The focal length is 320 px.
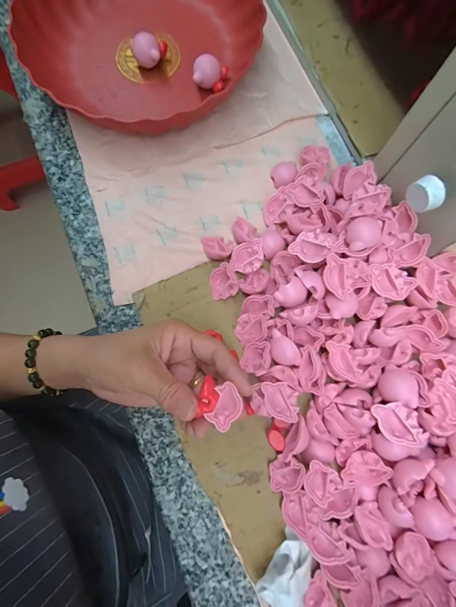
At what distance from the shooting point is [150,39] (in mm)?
330

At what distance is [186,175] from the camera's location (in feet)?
1.096

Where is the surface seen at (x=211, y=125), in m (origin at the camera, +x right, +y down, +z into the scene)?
(-0.018, -0.195, 0.344)

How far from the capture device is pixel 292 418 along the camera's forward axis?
0.258 meters

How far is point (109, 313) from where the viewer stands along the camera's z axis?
0.988 feet

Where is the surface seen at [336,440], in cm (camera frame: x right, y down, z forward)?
(9.0, 11.4, 26.1)

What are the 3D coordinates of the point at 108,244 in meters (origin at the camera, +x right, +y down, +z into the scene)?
(-0.119, -0.059, 0.313)

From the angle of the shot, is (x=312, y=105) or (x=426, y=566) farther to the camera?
(x=312, y=105)

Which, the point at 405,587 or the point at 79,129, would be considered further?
the point at 79,129

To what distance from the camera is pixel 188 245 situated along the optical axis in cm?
31.3

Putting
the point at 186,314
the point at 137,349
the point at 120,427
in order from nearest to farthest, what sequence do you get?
the point at 137,349, the point at 186,314, the point at 120,427

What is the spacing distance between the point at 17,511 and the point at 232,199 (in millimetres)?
310

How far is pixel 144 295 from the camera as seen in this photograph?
299mm

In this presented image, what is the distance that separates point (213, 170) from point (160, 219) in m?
0.078

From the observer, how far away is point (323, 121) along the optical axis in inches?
13.71

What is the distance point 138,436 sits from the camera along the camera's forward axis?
0.280m

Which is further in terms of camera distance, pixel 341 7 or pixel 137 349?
pixel 341 7

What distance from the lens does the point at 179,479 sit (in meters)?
0.274

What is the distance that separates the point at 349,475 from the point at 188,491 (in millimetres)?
136

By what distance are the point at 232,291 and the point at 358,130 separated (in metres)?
0.216

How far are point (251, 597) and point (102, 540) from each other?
0.462ft

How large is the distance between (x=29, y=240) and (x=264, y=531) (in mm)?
1486

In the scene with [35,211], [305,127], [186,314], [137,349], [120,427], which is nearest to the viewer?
[137,349]
